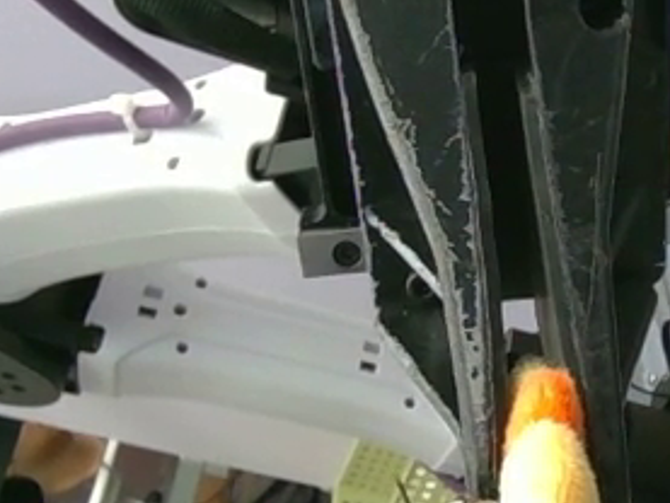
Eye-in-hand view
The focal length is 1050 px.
Q: Measure the point at (562, 392) to the point at (523, 206), straight line. Report lengths in centimeters. Digits only.
A: 4.0
Q: Depth order question: does the point at (475, 351) come after the point at (395, 318) going away from the camera? Answer yes or no.
A: No.
Q: Tell me the distance from the camera to the point at (562, 392). Report lengths in centimeters. Digits only.
A: 14.2
Q: What's the distance from my viewpoint to the point at (342, 155), in centimeters? Digits only.
A: 22.3
